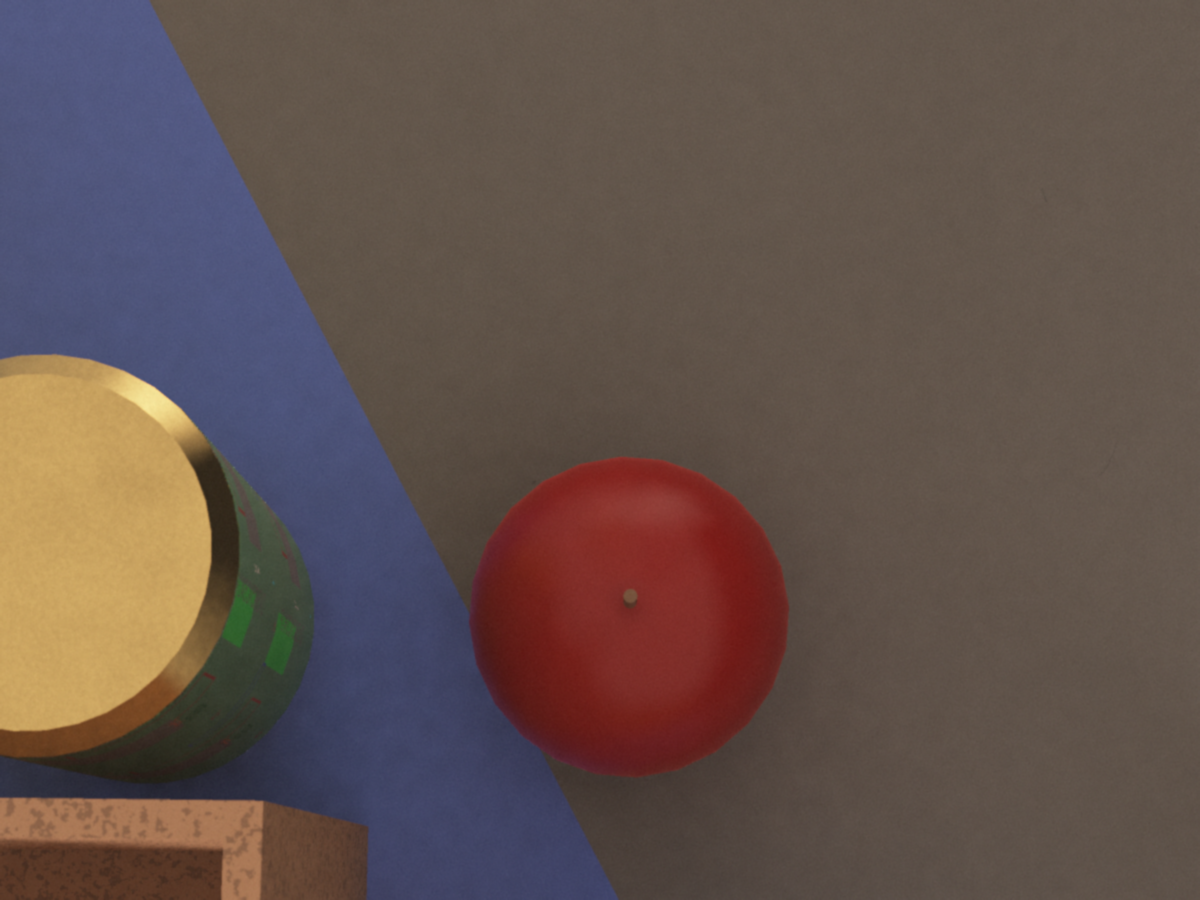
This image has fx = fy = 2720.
Relative to the camera, is the spot at (1034, 305) farther off than the can seen at (135, 583)? Answer: Yep
which one is more distant the spot at (259, 725) or the spot at (29, 673) Answer: The spot at (259, 725)
Where along the depth axis is the spot at (219, 786), counting from the camera? Answer: Roughly 21.8 inches
What depth would a depth sensor at the camera report for the spot at (11, 540)? Answer: Roughly 17.3 inches
Depth of the spot at (677, 736) from the viewer? Answer: Roughly 20.1 inches
